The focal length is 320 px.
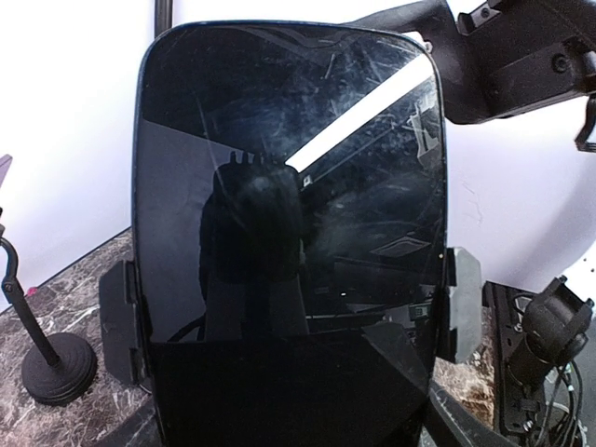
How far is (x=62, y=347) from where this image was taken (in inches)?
12.74

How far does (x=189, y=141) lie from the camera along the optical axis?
64 millimetres

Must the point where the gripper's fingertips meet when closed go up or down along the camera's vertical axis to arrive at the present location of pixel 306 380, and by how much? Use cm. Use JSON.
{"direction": "up", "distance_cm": 1.6}

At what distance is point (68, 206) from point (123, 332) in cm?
57.3

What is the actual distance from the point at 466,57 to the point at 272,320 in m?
0.140

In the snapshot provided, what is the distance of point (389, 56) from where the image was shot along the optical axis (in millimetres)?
68

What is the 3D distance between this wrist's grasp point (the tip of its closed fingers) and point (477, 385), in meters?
0.371

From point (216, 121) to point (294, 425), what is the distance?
7.6 centimetres

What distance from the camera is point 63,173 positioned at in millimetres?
471

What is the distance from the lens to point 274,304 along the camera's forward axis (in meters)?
0.069

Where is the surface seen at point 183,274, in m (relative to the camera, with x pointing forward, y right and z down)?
(0.067, -0.023, 0.011)

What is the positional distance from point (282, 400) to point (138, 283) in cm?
4.5

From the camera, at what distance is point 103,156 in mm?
549

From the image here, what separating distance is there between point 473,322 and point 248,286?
5.9 cm

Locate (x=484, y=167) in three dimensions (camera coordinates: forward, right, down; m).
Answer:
(0.446, 0.313, -0.093)

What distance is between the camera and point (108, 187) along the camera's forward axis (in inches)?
22.82

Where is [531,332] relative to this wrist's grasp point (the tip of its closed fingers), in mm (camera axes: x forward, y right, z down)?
(190, 276, 71)

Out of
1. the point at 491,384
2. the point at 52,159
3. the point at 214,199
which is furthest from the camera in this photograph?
the point at 52,159

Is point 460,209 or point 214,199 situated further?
point 460,209

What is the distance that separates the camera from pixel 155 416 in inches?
2.71

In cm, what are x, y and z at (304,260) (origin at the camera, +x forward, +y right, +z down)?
(6.9, 0.3, 0.8)

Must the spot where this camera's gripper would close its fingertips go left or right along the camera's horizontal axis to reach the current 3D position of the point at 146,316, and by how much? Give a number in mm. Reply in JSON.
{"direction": "left", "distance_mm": 36}

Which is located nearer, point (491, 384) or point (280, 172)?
point (280, 172)

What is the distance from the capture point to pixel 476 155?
44.6cm

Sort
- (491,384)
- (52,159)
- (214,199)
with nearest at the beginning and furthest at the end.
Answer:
(214,199), (491,384), (52,159)

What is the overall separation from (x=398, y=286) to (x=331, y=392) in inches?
1.23

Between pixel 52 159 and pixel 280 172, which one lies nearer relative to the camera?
pixel 280 172
